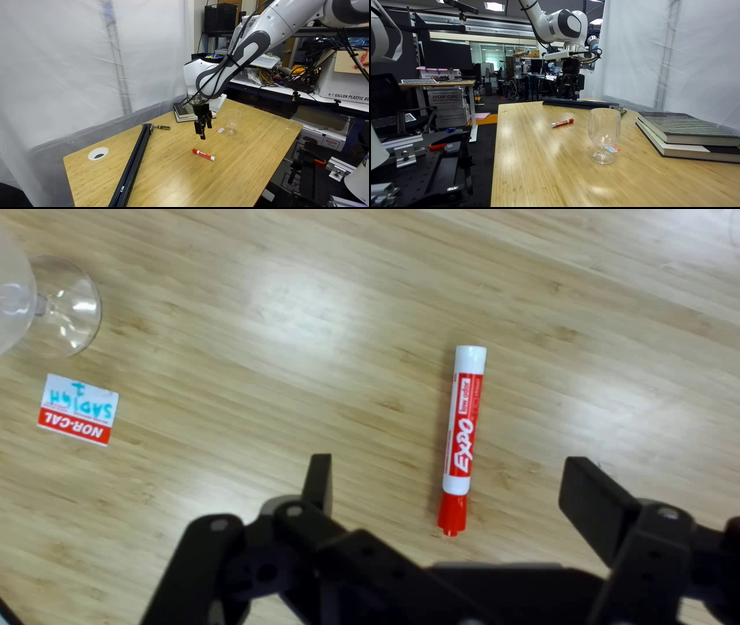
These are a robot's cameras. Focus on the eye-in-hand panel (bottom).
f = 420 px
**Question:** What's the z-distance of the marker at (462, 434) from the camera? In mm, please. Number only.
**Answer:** 262

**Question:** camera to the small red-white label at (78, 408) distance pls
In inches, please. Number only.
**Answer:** 11.3

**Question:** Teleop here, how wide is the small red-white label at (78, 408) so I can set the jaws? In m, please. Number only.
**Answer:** 0.051

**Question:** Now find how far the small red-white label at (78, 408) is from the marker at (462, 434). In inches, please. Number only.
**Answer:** 10.1

